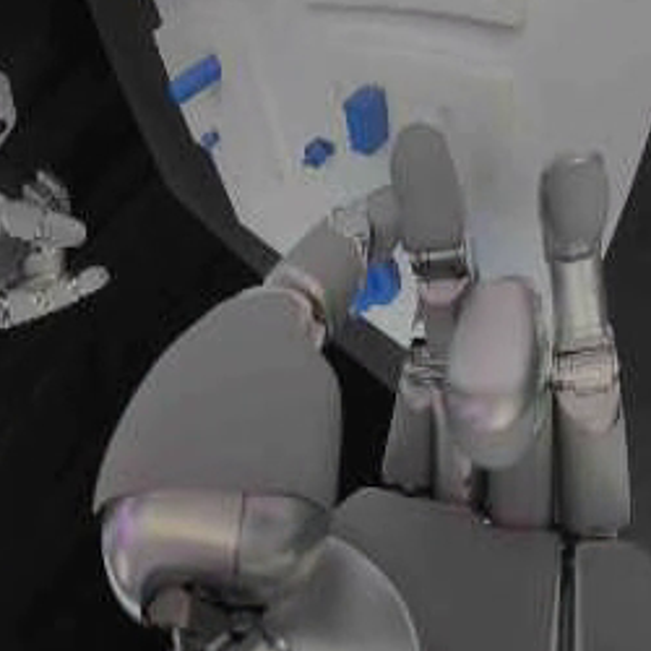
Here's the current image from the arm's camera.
Can you tell how far the small blue peg located at (376, 287) is from the camera in inches? Just the number.
=> 9.6
Between the spot at (334, 191) and the spot at (446, 63), what's the distance in inches? Just the number.
=> 4.8
Which is nearer in depth, the spot at (558, 9) or the spot at (347, 165)?
=> spot at (558, 9)
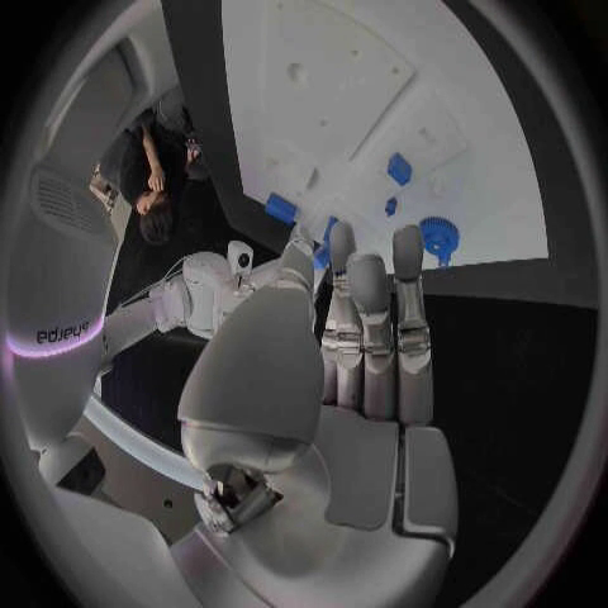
Can you tell how far the blue gear located at (436, 236) is from the camera in inches? Just the number.
=> 6.9
Between the spot at (304, 175) and the blue gear located at (436, 236), what's the distance in inches? Just the number.
=> 7.2
Which is nearer in depth, the spot at (378, 203) or the spot at (340, 204)?
=> spot at (378, 203)
